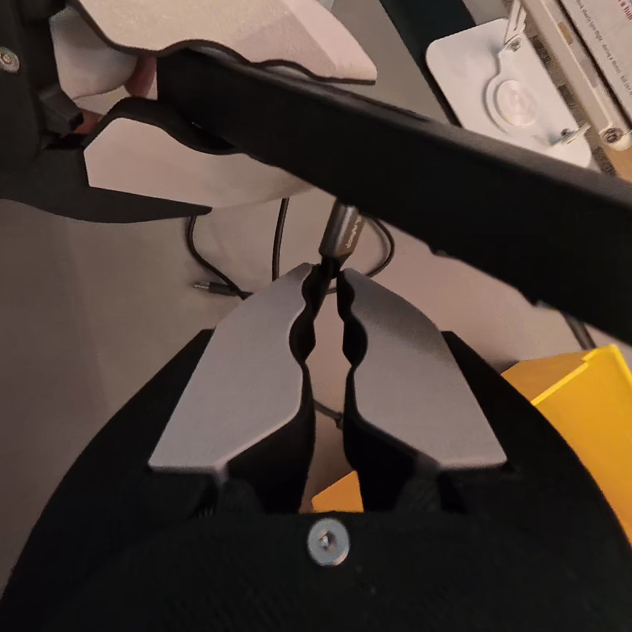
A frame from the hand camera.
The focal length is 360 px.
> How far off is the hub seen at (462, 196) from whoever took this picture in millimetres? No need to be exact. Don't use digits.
Sixty-seven millimetres
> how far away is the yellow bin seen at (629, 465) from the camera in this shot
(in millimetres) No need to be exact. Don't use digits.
Three hundred twenty-nine millimetres
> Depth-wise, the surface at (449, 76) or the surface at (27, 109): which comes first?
The surface at (27, 109)
